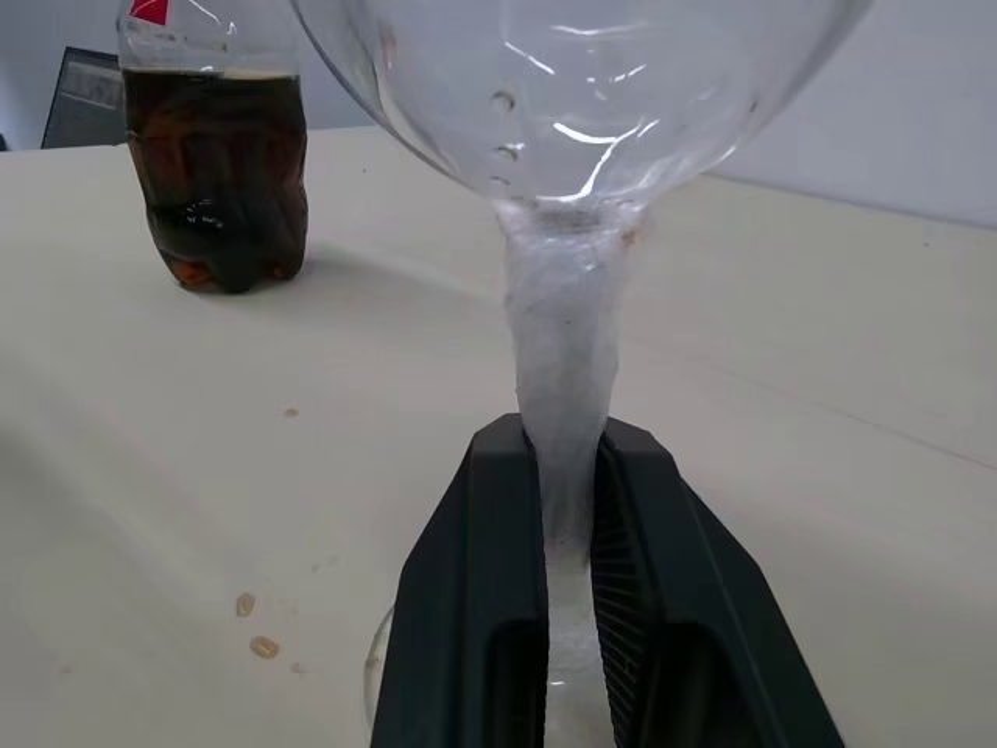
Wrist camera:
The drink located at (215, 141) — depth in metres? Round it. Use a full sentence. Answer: The photo places the drink located at (215, 141) at a depth of 0.23 meters.
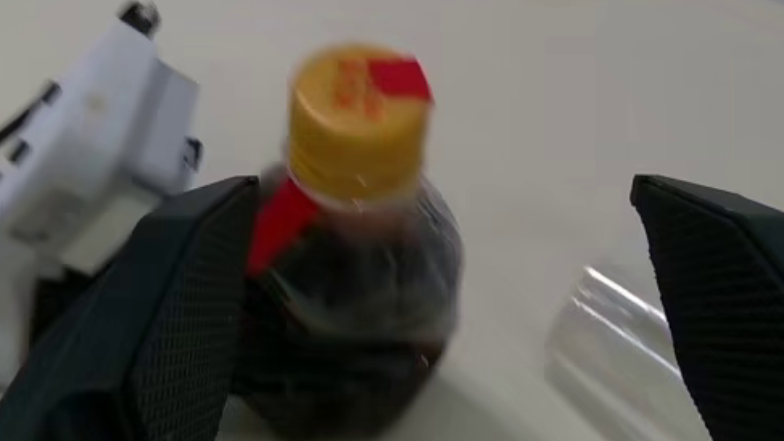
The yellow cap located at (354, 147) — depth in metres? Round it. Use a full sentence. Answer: The photo places the yellow cap located at (354, 147) at a depth of 0.11 meters.
